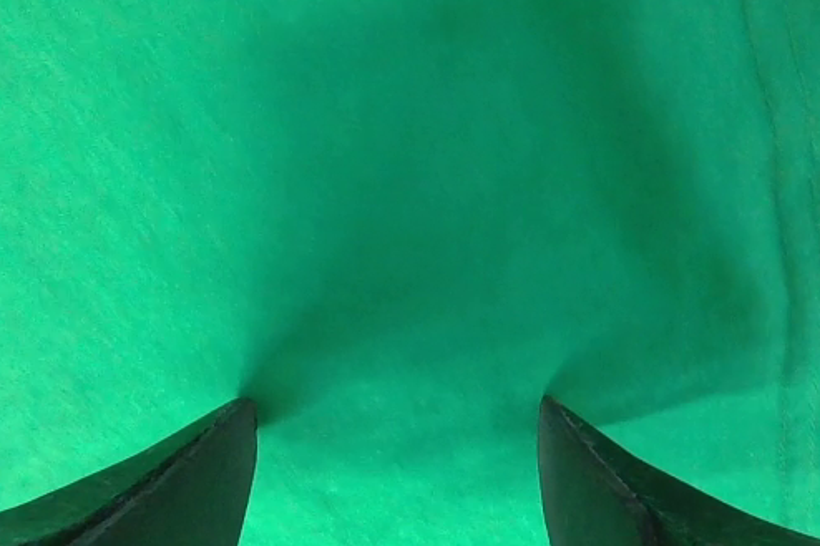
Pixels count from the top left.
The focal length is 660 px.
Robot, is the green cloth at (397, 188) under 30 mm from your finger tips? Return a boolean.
False
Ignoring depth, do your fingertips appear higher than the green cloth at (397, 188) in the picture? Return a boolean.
False
